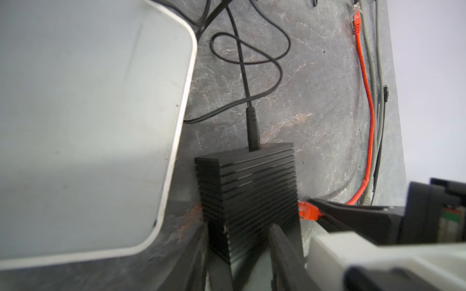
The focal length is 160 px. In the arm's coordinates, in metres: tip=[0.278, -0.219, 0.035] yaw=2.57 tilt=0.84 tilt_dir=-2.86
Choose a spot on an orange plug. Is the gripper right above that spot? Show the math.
Orange plug: at (309, 212)
Going straight down, the gripper lands at: (234, 237)
Error right in the image ≈ 0.086 m
Error up in the image ≈ -0.001 m
Image right, in the arm's axes = (cos(yaw), sin(yaw)) = (cos(2.57), sin(2.57)) = (-0.841, 0.541)
Image up, in the arm's axes = (-sin(yaw), cos(yaw)) = (-0.541, -0.841)
Move = error right × image right + error up × image up = 0.086 × (-0.841, 0.541) + (-0.001) × (-0.541, -0.841) = (-0.072, 0.047) m
Target = tip + move = (0.278, -0.219) + (-0.072, 0.047) = (0.206, -0.172) m
Distance to move = √((-0.072)² + 0.047²) = 0.086 m
Lined up (within 0.02 m)? 0.086 ≥ 0.02, so no
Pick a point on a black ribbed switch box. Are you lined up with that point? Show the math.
Black ribbed switch box: at (246, 182)
Going straight down, the gripper lands at: (234, 237)
Error right in the image ≈ 0.002 m
Error up in the image ≈ 0.030 m
Image right, in the arm's axes = (cos(yaw), sin(yaw)) = (cos(2.57), sin(2.57)) = (-0.841, 0.541)
Image up, in the arm's axes = (-sin(yaw), cos(yaw)) = (-0.541, -0.841)
Move = error right × image right + error up × image up = 0.002 × (-0.841, 0.541) + 0.030 × (-0.541, -0.841) = (-0.018, -0.024) m
Target = tip + move = (0.278, -0.219) + (-0.018, -0.024) = (0.260, -0.243) m
Distance to move = √((-0.018)² + (-0.024)²) = 0.030 m
Lined up (within 0.02 m)? 0.030 ≥ 0.02, so no
